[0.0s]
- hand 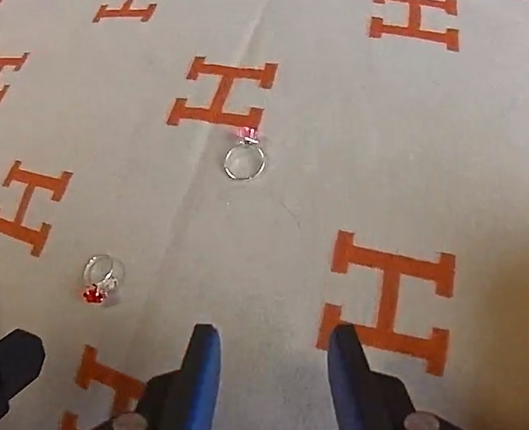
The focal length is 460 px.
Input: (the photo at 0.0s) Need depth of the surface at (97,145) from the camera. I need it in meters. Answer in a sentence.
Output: In camera coordinates, the surface at (97,145) has a depth of 0.21 m.
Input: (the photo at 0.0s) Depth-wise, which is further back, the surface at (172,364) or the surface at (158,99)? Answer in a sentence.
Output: From the camera's viewpoint, the farther of the surface at (172,364) and the surface at (158,99) is the surface at (158,99).
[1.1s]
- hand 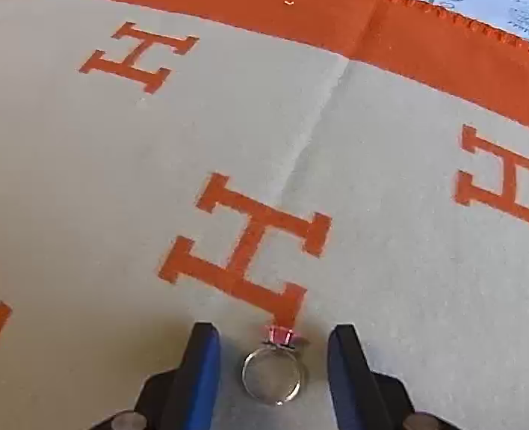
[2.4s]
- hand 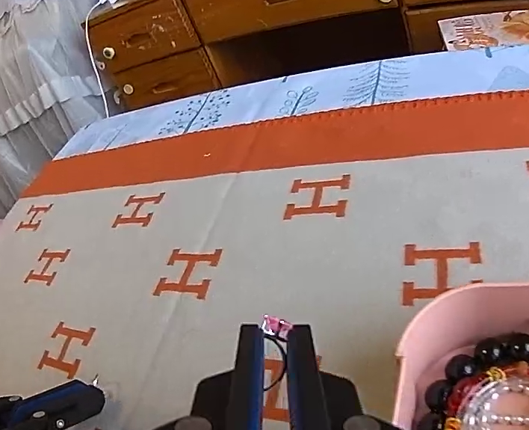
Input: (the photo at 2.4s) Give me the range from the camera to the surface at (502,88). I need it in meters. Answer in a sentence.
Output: In camera coordinates, the surface at (502,88) has a depth of 0.35 m.
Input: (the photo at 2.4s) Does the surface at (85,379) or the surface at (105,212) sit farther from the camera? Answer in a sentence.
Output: Of the surface at (85,379) and the surface at (105,212), the more distant from the viewpoint is the surface at (105,212).
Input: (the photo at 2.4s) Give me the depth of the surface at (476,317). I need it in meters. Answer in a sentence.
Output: From where the picture was taken, the surface at (476,317) is about 0.18 m away.
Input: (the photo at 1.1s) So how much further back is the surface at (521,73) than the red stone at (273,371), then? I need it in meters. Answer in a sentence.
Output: The front-to-back separation from the red stone at (273,371) back to the surface at (521,73) is 0.08 m.
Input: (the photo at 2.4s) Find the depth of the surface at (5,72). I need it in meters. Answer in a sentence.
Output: The distance from the camera to the surface at (5,72) is 1.24 m.
